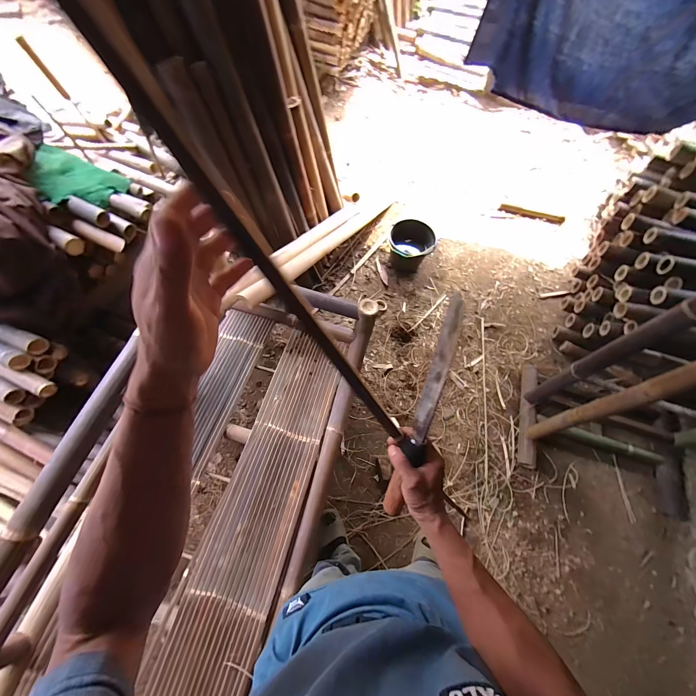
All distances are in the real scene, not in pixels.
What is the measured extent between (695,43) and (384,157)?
5.080ft

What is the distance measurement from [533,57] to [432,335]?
129.9cm

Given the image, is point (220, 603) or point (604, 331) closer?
point (220, 603)

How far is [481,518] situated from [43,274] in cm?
190.0

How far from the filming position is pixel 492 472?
1.362 m

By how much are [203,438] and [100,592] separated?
33.97 inches

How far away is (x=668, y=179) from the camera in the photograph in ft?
4.623

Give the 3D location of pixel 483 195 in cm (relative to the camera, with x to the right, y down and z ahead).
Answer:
(94.3, -106.1, 207.7)

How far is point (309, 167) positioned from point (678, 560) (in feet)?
7.437

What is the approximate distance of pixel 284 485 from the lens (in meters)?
0.994

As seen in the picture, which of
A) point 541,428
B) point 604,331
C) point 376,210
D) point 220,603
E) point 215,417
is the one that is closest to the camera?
point 220,603

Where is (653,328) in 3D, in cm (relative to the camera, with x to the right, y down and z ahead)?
(89.3, -5.8, 87.0)

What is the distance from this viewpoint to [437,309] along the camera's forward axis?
169.1 cm

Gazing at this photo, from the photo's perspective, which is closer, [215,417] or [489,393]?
[215,417]

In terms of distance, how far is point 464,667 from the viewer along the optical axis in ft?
0.977

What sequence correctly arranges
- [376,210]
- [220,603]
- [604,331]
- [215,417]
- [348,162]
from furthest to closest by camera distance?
[348,162] > [376,210] > [604,331] > [215,417] > [220,603]

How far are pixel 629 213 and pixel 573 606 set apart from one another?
1730 millimetres

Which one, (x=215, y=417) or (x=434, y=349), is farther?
(x=434, y=349)

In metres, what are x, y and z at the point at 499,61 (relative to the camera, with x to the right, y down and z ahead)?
(0.685, -1.299, 1.351)

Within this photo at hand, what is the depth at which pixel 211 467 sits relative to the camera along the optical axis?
1.284 metres

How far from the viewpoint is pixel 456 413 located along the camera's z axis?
1475 millimetres

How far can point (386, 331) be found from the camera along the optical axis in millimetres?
1632

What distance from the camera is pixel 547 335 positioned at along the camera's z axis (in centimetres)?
162.7
